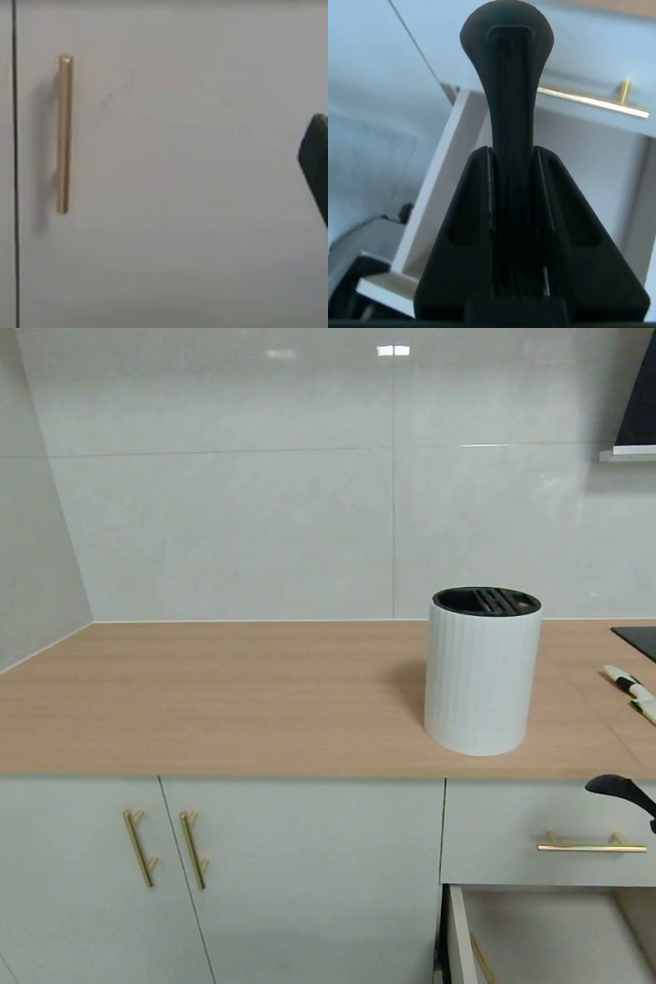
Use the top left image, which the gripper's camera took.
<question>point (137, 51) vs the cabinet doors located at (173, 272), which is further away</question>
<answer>the cabinet doors located at (173, 272)</answer>
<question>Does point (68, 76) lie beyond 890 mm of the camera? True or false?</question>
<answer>false</answer>
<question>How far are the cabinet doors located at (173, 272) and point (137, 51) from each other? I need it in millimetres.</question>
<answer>about 232 mm</answer>
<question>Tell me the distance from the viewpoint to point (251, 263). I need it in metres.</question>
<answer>about 0.667 m</answer>
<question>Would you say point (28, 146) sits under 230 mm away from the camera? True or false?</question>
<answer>false</answer>
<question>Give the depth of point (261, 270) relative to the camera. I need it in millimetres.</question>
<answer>about 675 mm</answer>
